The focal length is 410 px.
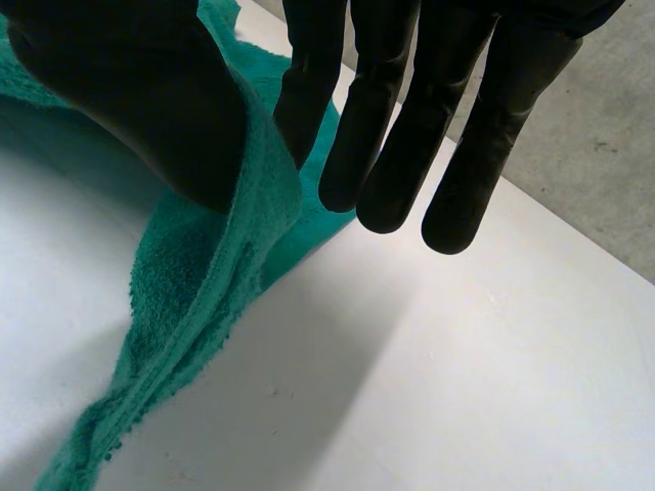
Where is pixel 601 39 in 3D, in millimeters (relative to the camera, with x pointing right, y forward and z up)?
(348, 500, 254)

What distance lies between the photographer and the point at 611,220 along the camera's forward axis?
56.4 cm

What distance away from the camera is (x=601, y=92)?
0.52m

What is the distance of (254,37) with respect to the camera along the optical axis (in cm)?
57.8

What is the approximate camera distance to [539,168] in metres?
0.58

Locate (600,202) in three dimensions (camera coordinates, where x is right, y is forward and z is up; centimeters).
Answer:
(39.0, 56.3, 5.7)

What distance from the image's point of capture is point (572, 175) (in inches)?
22.32

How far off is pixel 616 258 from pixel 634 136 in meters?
0.17

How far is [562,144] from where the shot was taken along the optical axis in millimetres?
560

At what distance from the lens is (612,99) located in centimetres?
51.6

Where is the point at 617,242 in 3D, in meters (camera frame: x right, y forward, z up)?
(0.420, 0.570, -0.001)

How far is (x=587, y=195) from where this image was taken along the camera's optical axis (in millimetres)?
567

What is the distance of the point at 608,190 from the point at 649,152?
2.50 inches

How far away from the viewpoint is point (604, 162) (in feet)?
1.78
